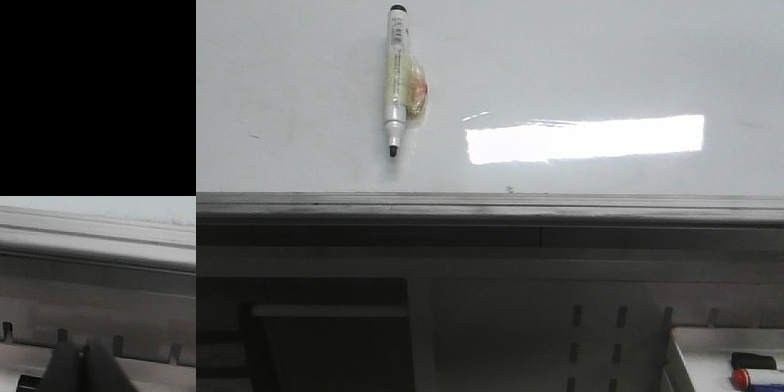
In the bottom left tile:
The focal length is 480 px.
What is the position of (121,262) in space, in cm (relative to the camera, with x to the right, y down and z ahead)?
(1.1, -1.5, 22.3)

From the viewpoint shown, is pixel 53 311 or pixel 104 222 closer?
pixel 104 222

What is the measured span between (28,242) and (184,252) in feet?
0.237

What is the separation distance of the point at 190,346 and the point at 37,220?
0.541 feet

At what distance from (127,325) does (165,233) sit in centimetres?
12.1

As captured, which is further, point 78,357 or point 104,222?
point 104,222

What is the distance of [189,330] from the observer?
0.323m

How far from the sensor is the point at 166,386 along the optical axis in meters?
0.359

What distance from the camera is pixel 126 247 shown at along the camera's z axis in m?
0.219

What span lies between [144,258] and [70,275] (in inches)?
2.69

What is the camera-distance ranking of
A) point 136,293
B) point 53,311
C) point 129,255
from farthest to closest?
point 53,311, point 136,293, point 129,255

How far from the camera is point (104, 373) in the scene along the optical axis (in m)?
0.097

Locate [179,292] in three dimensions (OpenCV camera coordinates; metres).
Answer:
(0.047, -0.001, 0.280)

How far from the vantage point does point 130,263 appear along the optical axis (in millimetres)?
222

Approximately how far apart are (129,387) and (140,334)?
0.808ft

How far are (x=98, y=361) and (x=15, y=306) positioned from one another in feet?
0.767

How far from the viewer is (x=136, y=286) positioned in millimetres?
279

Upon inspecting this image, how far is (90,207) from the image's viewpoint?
222mm

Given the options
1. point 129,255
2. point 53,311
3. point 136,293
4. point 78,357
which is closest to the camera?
point 78,357

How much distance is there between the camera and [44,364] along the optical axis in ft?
1.173

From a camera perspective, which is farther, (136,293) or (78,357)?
(136,293)

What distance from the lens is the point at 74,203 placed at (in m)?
0.223

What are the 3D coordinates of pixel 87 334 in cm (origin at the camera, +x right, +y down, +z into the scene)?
(-0.8, 2.8, 34.5)
